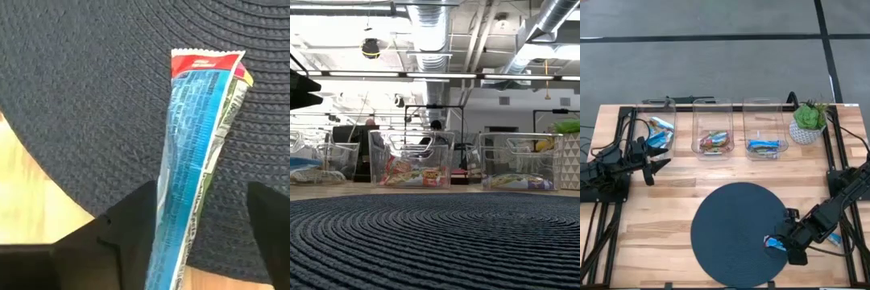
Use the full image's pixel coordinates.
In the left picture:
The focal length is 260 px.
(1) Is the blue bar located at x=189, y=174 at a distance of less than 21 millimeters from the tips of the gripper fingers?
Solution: yes
